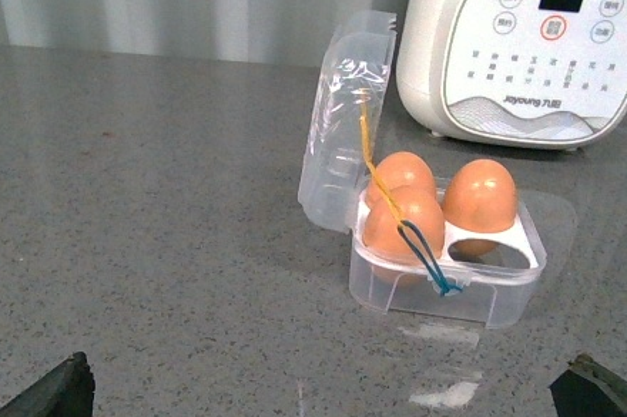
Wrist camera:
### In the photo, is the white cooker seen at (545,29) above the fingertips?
yes

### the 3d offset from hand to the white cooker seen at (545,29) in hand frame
right 204 millimeters, up 3 millimeters, forward 392 millimeters

